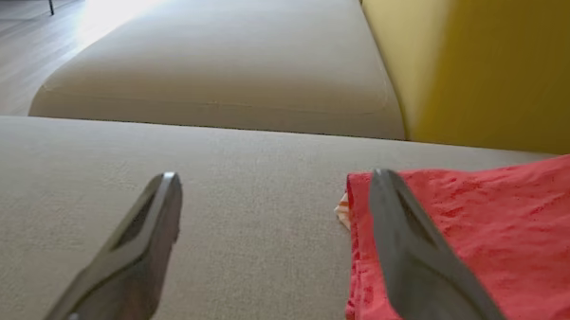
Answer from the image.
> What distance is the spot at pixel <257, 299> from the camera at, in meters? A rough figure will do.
0.29 m
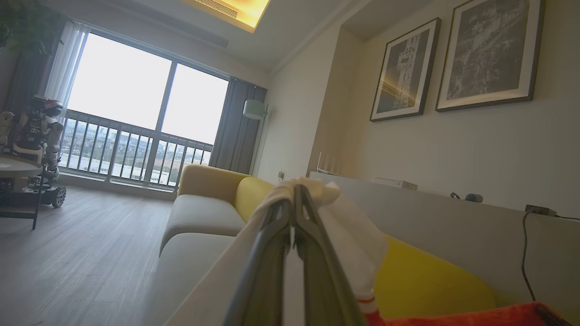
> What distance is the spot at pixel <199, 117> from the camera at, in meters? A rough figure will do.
3.32 m
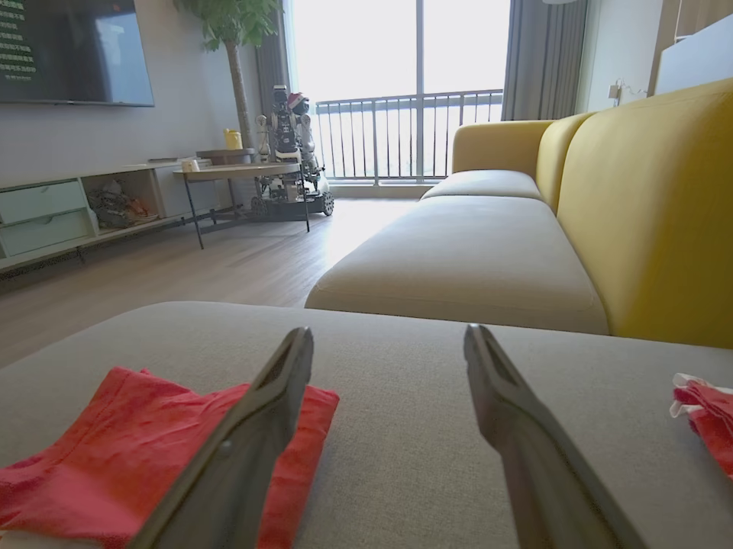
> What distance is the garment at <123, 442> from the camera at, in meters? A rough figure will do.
0.28 m
